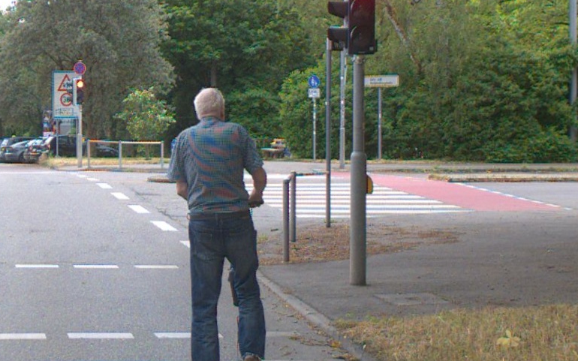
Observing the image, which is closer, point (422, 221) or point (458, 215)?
point (422, 221)

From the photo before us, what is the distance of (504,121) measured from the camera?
43711mm

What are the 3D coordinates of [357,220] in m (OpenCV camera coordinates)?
(1.18, 0.66, 21.51)

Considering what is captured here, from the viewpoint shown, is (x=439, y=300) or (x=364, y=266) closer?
(x=439, y=300)

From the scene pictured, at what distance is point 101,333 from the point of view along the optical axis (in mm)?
9468

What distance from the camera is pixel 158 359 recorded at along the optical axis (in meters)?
8.52

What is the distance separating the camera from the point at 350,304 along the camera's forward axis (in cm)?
1099

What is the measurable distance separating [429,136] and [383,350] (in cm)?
3628

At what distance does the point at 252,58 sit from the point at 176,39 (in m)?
3.94

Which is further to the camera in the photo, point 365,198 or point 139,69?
point 139,69

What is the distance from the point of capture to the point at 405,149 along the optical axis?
146 feet

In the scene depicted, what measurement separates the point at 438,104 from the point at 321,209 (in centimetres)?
2095

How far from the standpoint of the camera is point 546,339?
7.65 metres

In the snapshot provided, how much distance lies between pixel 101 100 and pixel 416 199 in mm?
27398

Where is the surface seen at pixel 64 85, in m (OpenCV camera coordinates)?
(-9.87, -3.97, 52.67)

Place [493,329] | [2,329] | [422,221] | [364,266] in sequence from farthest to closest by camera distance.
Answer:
[422,221], [364,266], [2,329], [493,329]

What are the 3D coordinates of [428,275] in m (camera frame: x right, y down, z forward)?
(1.45, 0.95, 13.05)

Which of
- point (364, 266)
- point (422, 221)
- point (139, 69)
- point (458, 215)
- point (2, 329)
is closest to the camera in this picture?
point (2, 329)

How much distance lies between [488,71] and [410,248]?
91.5 feet

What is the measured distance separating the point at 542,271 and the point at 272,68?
60577mm

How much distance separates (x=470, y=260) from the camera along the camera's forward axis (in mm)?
14414

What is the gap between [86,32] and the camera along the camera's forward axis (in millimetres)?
50051

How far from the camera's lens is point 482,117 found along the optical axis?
43401 mm
